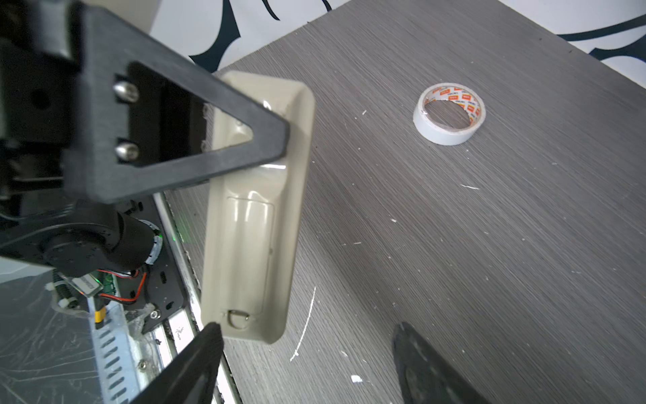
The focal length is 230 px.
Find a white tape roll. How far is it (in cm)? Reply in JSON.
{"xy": [440, 133], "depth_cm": 32.4}
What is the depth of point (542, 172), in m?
0.31
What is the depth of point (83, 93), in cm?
8.3
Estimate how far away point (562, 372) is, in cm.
23.4
